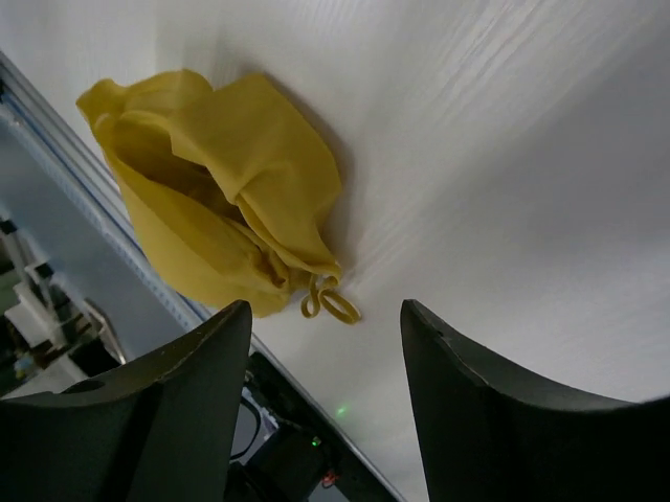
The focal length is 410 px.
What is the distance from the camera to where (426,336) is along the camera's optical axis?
0.113 metres

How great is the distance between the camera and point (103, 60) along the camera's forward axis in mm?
291

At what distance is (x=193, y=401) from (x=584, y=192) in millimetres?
137

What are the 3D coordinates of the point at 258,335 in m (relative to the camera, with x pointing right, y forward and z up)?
(-0.070, 0.372, -0.073)

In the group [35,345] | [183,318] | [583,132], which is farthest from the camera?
[35,345]

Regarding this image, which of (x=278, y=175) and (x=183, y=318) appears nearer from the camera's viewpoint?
(x=278, y=175)

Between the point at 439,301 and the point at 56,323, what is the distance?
1.081 m

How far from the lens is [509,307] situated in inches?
7.20

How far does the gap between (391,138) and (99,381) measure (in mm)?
140

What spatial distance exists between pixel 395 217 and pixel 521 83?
3.19 inches

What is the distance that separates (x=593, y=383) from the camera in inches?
6.91

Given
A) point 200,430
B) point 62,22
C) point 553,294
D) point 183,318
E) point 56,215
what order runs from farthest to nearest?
point 56,215
point 183,318
point 62,22
point 553,294
point 200,430

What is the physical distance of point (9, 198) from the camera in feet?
2.343

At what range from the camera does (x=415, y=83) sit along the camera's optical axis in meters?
0.156

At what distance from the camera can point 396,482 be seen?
0.352m

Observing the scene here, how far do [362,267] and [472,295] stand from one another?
0.064 metres

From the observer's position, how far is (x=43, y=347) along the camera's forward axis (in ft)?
3.414

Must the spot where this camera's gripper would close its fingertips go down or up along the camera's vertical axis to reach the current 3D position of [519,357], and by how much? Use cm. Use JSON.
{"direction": "down", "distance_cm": 2.9}

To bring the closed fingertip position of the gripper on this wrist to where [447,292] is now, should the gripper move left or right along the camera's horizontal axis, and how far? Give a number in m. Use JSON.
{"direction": "right", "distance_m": 0.059}

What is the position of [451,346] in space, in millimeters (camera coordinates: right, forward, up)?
(28, 100, -22)

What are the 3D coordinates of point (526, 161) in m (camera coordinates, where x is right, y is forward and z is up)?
(0.068, 0.145, 0.033)

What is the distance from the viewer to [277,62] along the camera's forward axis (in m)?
0.192

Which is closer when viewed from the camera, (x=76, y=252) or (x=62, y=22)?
(x=62, y=22)

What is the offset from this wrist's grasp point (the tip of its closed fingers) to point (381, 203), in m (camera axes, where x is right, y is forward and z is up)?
(0.026, 0.049, 0.045)

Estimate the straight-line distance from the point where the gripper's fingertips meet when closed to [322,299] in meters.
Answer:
0.109

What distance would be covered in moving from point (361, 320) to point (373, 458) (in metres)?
0.169
